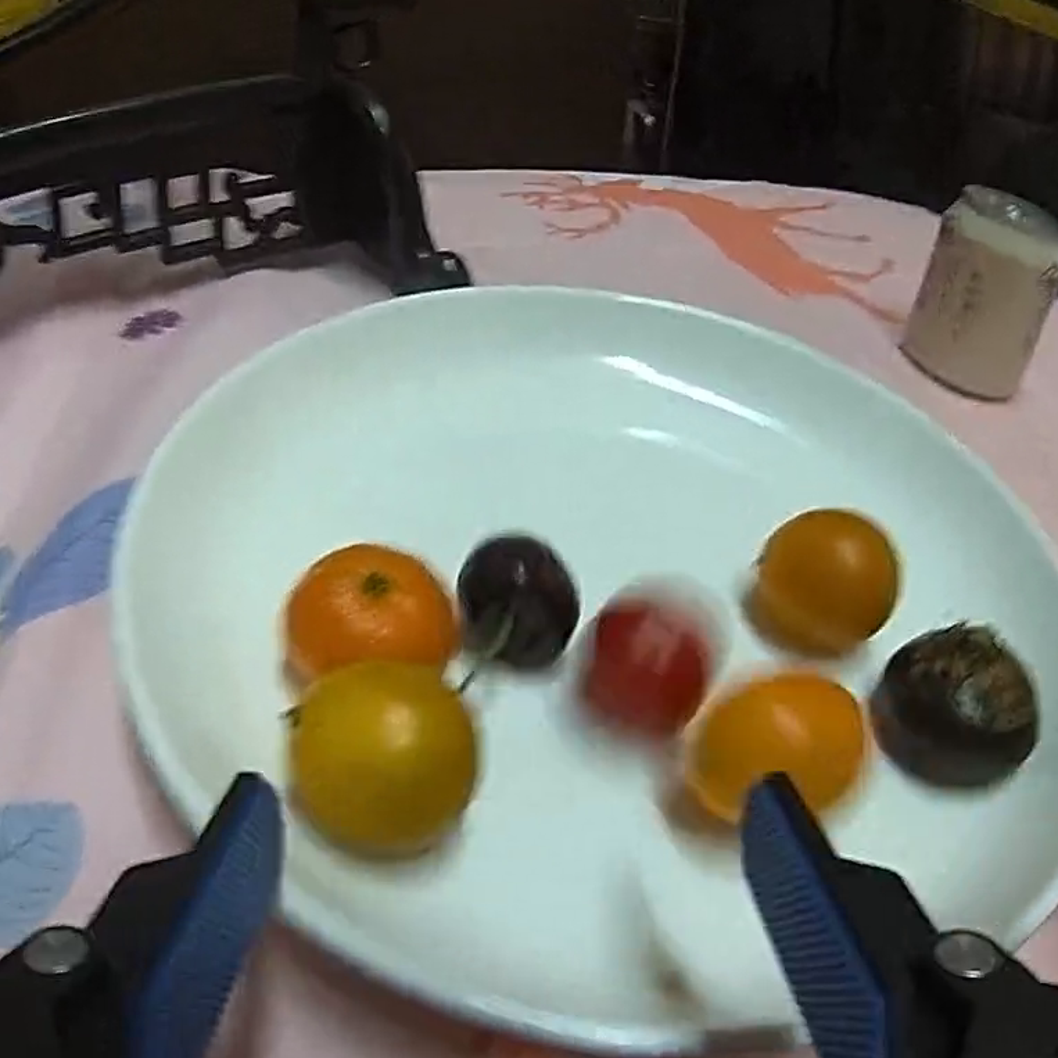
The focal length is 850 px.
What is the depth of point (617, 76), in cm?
95.6
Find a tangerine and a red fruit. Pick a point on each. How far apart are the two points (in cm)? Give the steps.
Tangerine: at (370, 608), depth ≈ 17.5 cm
Red fruit: at (648, 663), depth ≈ 17.3 cm
Gap across the image ≈ 5.8 cm
Depth gap = 17.5 − 17.3 = 0.2 cm
Total distance = √(gap across the image² + depth gap²) = √(5.8² + 0.2²) = 5.8 cm
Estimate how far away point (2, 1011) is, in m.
0.061
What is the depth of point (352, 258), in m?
0.380
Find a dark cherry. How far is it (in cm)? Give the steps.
Location: (516, 601)
Edges: (511, 533), (527, 675)
Apparent size = √((527 − 511)² + (675 − 533)²) = 143 px
Actual size ≈ 3.3 cm
Depth = focal length × actual size / apparent size = 850 × 3.3 / 143 = 19.6 cm
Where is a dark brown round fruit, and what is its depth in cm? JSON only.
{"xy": [956, 705], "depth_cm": 18.1}
